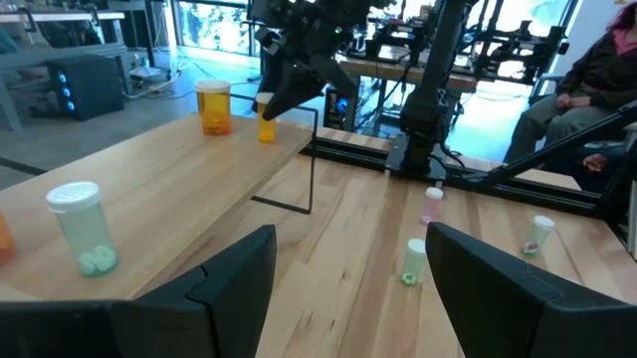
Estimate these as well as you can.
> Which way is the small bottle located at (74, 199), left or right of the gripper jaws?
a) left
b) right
a
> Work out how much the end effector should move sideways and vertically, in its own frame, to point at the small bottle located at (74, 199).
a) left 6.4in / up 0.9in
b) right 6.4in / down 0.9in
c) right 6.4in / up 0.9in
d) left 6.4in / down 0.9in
d
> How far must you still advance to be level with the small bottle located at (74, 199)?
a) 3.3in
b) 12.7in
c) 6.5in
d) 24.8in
a
